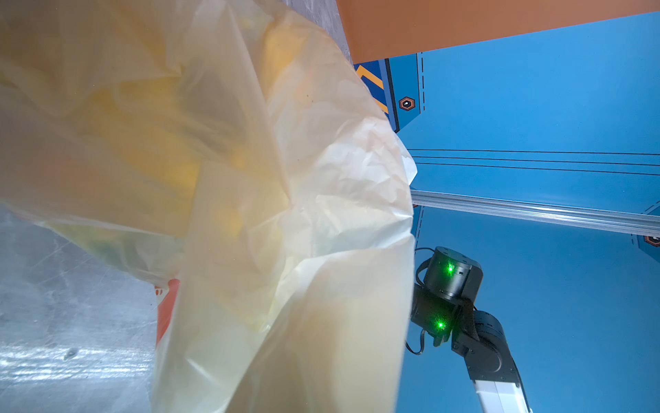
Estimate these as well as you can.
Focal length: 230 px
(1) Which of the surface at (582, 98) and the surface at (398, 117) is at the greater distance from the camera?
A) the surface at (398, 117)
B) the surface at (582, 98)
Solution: A
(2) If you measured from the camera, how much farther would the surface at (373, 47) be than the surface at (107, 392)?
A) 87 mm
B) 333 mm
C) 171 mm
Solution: B
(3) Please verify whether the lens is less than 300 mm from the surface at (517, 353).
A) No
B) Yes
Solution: A
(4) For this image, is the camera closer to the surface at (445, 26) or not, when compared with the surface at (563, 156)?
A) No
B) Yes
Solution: B
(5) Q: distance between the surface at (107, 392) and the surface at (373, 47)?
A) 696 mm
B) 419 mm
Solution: A
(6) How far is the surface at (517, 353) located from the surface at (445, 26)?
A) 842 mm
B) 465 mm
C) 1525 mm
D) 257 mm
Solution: A
